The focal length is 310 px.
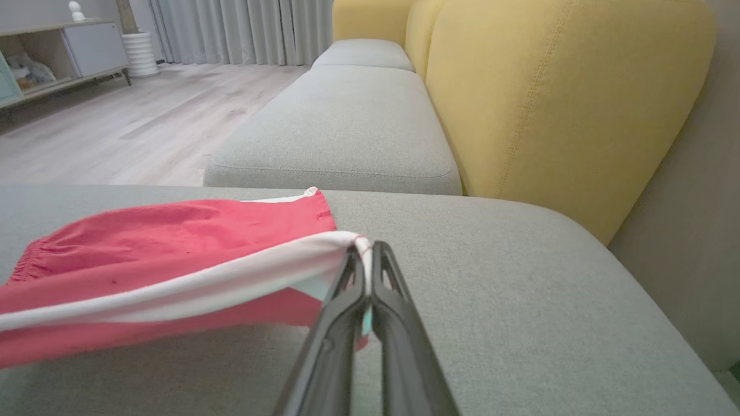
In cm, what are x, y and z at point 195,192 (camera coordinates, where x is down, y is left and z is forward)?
(-2.4, 26.7, 46.3)

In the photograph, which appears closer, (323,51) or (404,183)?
(404,183)

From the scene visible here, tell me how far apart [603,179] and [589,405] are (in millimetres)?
479

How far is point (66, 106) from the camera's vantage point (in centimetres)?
209.8

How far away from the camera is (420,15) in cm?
175.3

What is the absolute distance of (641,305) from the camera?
31.7 centimetres

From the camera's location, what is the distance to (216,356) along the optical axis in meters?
0.24

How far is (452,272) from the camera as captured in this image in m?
0.33

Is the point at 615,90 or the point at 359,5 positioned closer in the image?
the point at 615,90

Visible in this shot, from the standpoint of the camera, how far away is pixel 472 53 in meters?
0.78

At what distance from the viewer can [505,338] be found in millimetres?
266

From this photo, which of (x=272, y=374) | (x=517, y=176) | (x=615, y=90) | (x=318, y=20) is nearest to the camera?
(x=272, y=374)

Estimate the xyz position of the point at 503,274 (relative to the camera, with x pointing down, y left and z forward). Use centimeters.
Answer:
(7.4, -14.7, 33.3)

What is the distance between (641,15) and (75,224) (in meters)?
0.76

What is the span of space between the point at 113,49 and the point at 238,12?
1.33 metres

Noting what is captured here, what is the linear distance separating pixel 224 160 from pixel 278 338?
1.684 ft

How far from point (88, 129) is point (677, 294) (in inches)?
101.76

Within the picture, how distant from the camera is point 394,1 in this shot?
2.46 m

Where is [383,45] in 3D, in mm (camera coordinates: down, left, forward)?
(-1138, -97, 2210)

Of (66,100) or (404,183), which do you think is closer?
(404,183)

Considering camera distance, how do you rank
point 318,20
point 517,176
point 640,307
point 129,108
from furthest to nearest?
point 318,20, point 129,108, point 517,176, point 640,307

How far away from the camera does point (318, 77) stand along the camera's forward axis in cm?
123.0

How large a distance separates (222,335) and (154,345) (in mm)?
54
